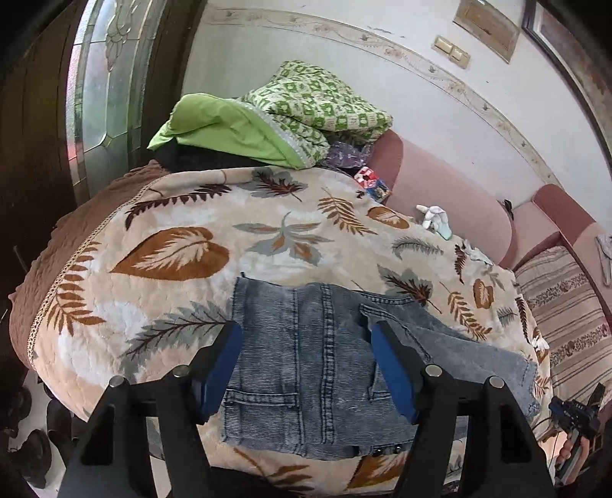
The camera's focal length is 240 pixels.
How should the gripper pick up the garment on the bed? Pinch a fold of fabric and lift slowly.
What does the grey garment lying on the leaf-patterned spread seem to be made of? It seems to be made of denim.
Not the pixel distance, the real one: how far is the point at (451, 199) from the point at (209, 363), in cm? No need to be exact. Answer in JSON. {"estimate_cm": 87}
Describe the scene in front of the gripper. A room is seen with a large bed or couch covered by a cream spread with a leaf pattern. A garment is laid out near the gripper, and green bedding is piled at the far end. Pink upholstered cushions line the wall, and some dark shoes are on the floor to the left.
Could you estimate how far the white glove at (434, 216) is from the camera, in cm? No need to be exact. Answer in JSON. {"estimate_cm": 69}
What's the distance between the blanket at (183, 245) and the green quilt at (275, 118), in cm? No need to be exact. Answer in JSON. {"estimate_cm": 40}
